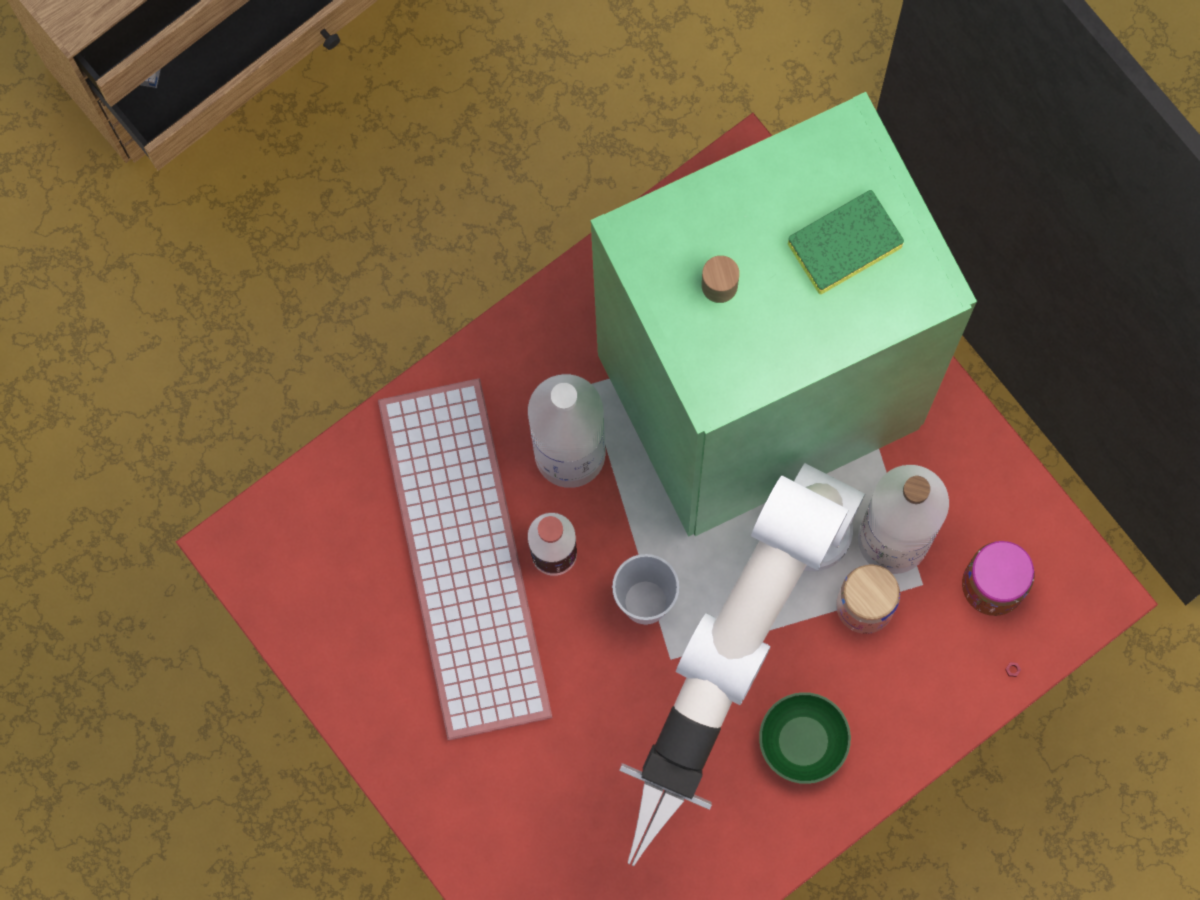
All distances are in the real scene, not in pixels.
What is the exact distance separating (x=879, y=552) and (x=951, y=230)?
0.932 m

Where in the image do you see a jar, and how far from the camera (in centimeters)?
[868,599], 348.9 centimeters

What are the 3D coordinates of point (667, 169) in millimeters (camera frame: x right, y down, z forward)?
(108, -450, 4700)

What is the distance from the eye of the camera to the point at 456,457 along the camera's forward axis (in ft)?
11.895

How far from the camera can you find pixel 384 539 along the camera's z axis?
3.622m

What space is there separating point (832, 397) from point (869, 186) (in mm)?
238

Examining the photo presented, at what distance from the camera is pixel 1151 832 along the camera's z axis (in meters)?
4.467

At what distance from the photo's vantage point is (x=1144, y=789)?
14.700ft

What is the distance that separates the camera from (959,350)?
4631mm

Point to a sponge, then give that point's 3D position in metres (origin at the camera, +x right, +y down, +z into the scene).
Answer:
(845, 242), at (0.257, -0.217, 3.063)

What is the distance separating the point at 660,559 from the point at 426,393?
381 mm

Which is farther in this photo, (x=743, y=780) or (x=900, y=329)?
(x=743, y=780)

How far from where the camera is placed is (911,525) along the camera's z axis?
3.357 meters

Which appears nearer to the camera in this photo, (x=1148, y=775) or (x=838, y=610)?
(x=838, y=610)

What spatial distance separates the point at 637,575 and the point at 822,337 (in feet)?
1.972

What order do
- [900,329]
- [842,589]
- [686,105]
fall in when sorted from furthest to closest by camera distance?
[686,105] > [842,589] > [900,329]

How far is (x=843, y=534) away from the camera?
11.178ft

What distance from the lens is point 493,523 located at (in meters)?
3.607

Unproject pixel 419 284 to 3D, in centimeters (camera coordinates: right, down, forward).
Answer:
(-28.7, -26.4, 466.5)
